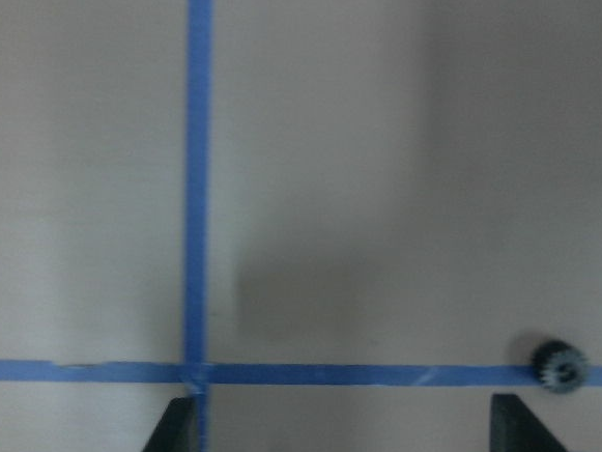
In the real scene, pixel (556, 425) and pixel (281, 428) are separated by 13 centimetres, point to point.
As far as I can tell, pixel (37, 375) is 21 centimetres from the camera.
Taking depth into account, pixel (260, 193) and pixel (37, 375) are 13 centimetres apart.
Straight-line distance, pixel (54, 131) to pixel (484, 327): 20 centimetres.
The scene depth at pixel (54, 131) is 20 centimetres.
The range from the camera to pixel (281, 428) is 22 centimetres.
Pixel (484, 327) sits 22 centimetres from the camera.
